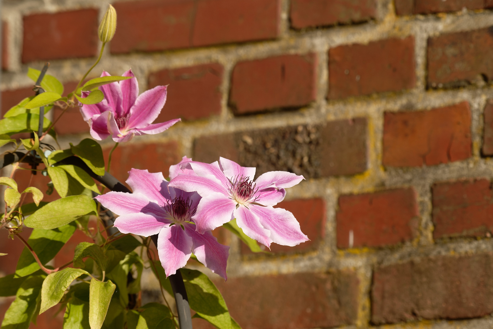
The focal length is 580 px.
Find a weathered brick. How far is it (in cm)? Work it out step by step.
Position in the image: (294, 149)
Edge pixels: (195, 150), (366, 147)
Apparent size = √((366 − 195)² + (150 − 147)²) = 171 px
True size ≈ 26.4 cm
Distance = focal length × true size ÷ apparent size = 580 × 26.4 ÷ 171 = 89.5 cm
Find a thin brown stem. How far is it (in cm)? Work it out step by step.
Position in the image: (35, 255)
Edge pixels: (17, 234), (50, 274)
Apparent size = √((50 − 17)² + (274 − 234)²) = 52 px
True size ≈ 4.7 cm
Distance = focal length × true size ÷ apparent size = 580 × 4.7 ÷ 52 = 52.4 cm
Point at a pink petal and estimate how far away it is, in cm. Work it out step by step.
Position in the image: (129, 203)
Edge pixels: (94, 198), (165, 213)
Apparent size = √((165 − 94)² + (213 − 198)²) = 73 px
True size ≈ 6.6 cm
Distance = focal length × true size ÷ apparent size = 580 × 6.6 ÷ 73 = 52.4 cm
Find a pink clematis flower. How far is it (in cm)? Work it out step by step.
Position in the image: (242, 200)
Edge pixels: (178, 175), (307, 237)
Apparent size = √((307 − 178)² + (237 − 175)²) = 143 px
True size ≈ 12.7 cm
Distance = focal length × true size ÷ apparent size = 580 × 12.7 ÷ 143 = 51.5 cm
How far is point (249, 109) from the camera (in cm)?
92.8
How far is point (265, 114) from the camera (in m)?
0.924
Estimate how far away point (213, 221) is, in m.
0.490
